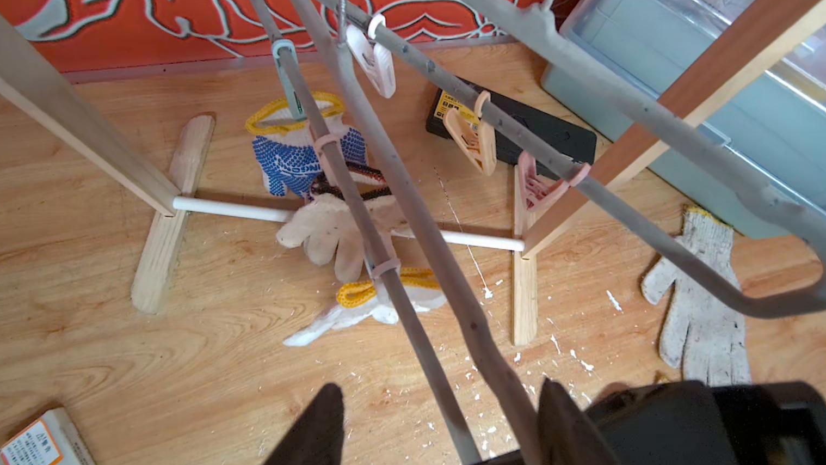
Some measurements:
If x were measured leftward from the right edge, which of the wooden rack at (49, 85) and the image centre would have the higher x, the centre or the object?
The object.
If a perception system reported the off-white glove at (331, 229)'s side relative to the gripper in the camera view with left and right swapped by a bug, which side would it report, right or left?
Right.
